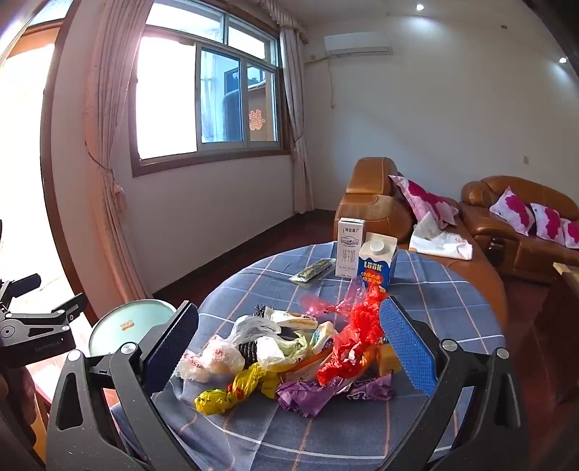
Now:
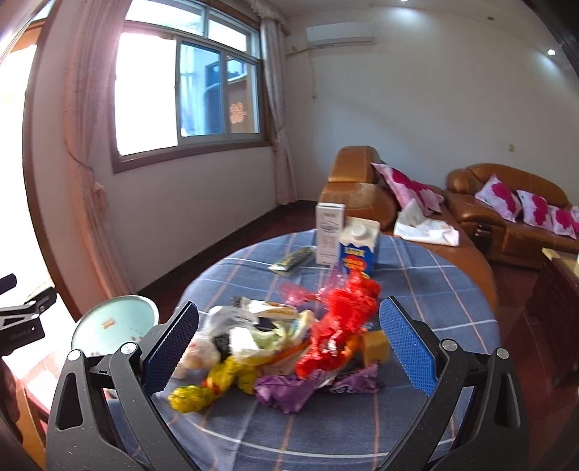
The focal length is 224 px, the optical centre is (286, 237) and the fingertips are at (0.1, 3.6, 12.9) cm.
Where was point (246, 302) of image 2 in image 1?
[269, 312]
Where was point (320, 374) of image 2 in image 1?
[339, 381]
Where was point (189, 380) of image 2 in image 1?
[213, 384]
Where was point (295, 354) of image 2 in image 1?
[315, 362]
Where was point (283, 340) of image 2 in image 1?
[305, 349]
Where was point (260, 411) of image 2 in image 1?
[281, 414]
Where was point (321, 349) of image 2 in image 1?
[342, 358]
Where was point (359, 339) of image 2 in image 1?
[376, 350]
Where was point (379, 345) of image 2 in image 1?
[394, 356]
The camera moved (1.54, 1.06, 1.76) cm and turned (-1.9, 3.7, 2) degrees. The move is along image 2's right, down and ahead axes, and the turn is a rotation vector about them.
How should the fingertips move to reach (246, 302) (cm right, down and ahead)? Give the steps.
In image 1: (269, 312)
Lens distortion: too large to triangulate
Depth ≈ 33.2 cm
Right of the camera ≈ -6.2 cm
Down from the camera ≈ 10.0 cm
From the fingertips = (right, down, depth) − fingertips = (-6.2, 10.0, 33.2) − (0.1, 3.6, 12.9) = (-6.3, 6.4, 20.3) cm
If I closed now, would that point be between the fingertips? no
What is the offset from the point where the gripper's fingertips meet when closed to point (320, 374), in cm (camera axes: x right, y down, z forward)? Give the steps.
In image 1: (339, 381)
Lens distortion: too large to triangulate
Depth ≈ 20.1 cm
Right of the camera ≈ 3.6 cm
Down from the camera ≈ 14.3 cm
From the fingertips = (right, down, depth) − fingertips = (3.6, 14.3, 20.1) − (0.1, 3.6, 12.9) = (3.5, 10.7, 7.2) cm
If I closed now, would that point be between the fingertips? no
